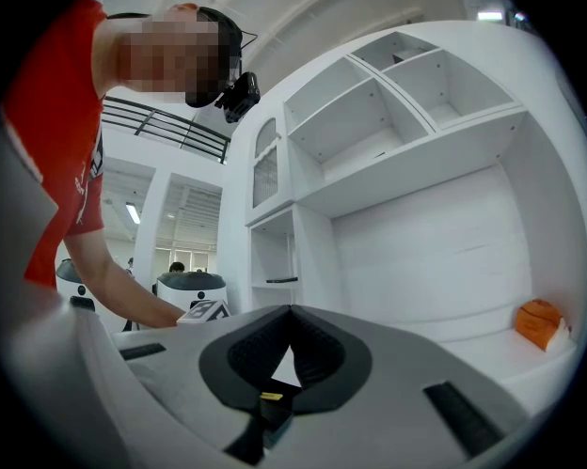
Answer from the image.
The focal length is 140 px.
How far does the camera sit from pixel (240, 232)? In cm, please. Return JSON. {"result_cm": 121.2}
I need to know: is pixel (376, 207) over 30 cm from the camera? Return JSON. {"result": true}
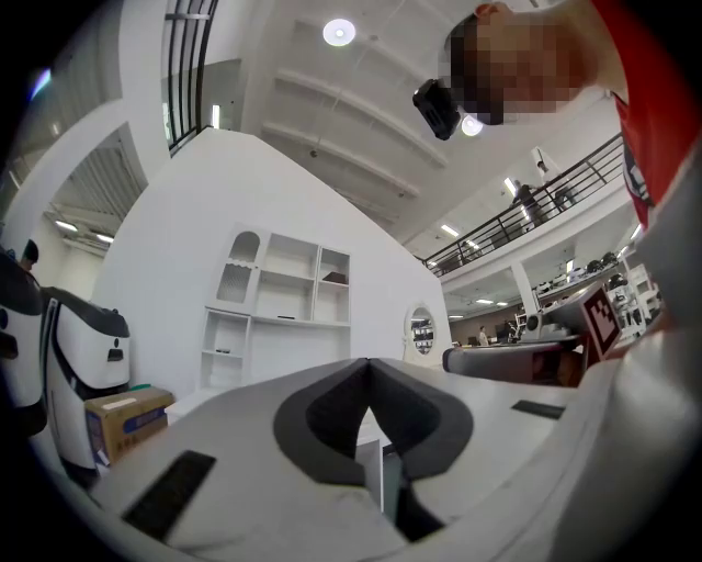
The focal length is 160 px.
How far does the camera sit from pixel (417, 384)? In cm, please. Return JSON. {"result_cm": 7.2}
I need to know: is pixel (402, 385) over 10 cm from the camera? Return JSON. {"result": false}
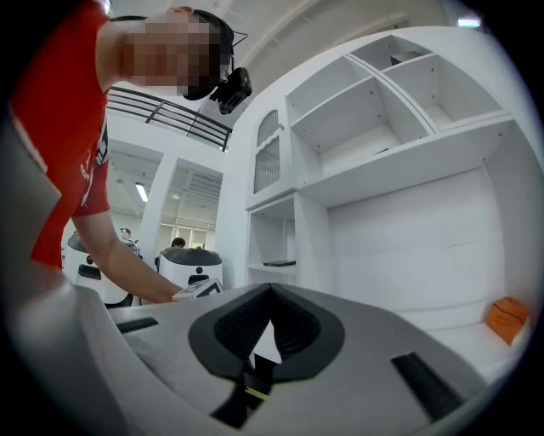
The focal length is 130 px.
How far does the camera sit from pixel (253, 165)? In cm, please. Return JSON. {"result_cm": 61.1}
I need to know: is pixel (220, 244) over 100 cm from the camera? Return JSON. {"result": true}
